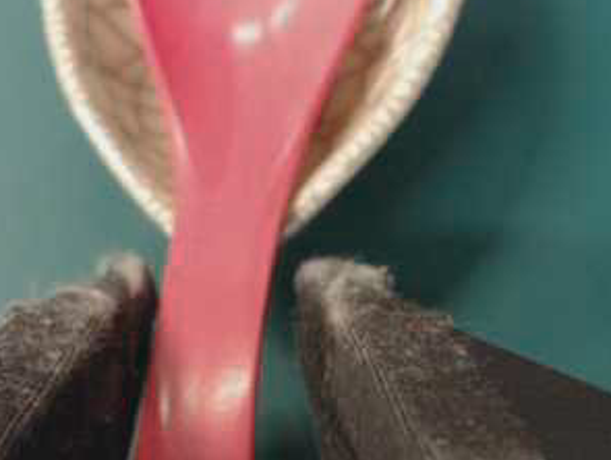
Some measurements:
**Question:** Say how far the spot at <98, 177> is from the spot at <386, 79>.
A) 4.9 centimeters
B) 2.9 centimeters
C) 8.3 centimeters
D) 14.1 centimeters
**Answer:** A)

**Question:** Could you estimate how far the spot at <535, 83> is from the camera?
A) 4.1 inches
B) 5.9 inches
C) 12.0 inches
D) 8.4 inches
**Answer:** D)

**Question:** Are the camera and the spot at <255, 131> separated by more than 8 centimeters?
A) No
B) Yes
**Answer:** B)

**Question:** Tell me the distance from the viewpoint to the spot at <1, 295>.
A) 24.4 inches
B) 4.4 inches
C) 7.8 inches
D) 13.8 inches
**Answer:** C)

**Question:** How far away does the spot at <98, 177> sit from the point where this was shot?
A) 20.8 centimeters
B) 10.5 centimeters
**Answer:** A)

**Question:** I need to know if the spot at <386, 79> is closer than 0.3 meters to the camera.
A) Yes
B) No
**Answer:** A)

